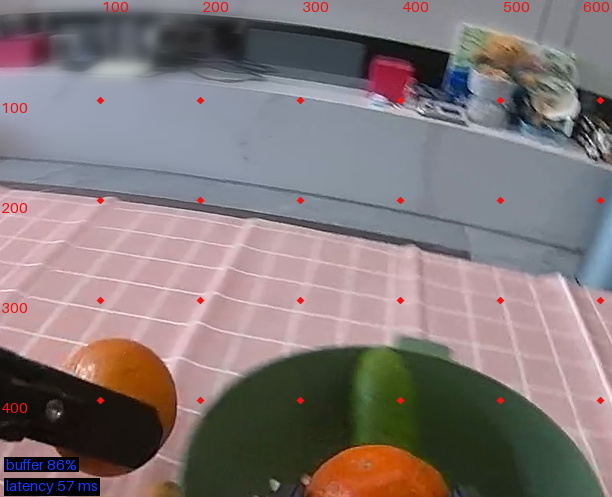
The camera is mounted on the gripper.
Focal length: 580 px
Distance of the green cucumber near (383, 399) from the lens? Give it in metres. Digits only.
0.28
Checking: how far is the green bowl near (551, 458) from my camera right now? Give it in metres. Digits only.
0.27
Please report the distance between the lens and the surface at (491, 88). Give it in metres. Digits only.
1.72
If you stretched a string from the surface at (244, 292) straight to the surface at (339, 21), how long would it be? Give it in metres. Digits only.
1.55
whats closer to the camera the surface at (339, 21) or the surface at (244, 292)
surface at (244, 292)
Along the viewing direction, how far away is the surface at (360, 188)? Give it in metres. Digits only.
1.79
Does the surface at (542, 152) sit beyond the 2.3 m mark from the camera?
no
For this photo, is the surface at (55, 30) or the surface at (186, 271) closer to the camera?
surface at (186, 271)
